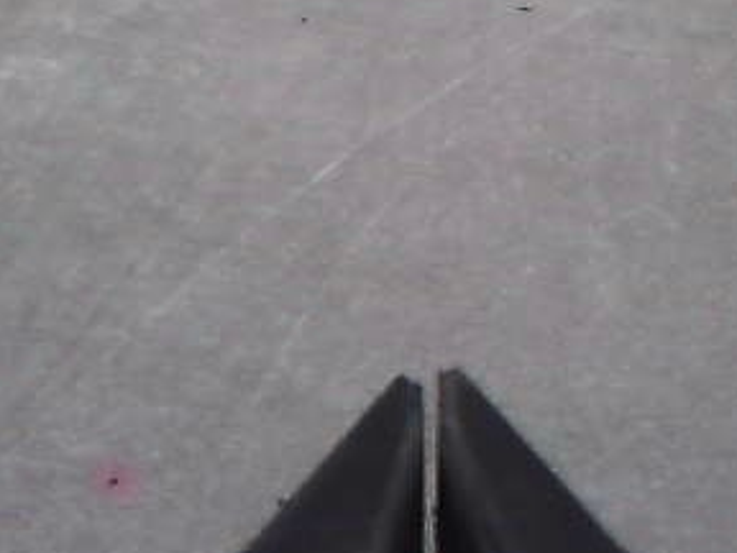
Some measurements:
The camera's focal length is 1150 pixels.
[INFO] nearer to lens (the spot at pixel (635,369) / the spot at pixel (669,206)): spot at pixel (635,369)
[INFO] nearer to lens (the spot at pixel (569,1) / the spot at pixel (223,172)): spot at pixel (223,172)
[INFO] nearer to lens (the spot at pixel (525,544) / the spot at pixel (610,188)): spot at pixel (525,544)
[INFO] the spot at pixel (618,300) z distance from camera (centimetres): 31.4
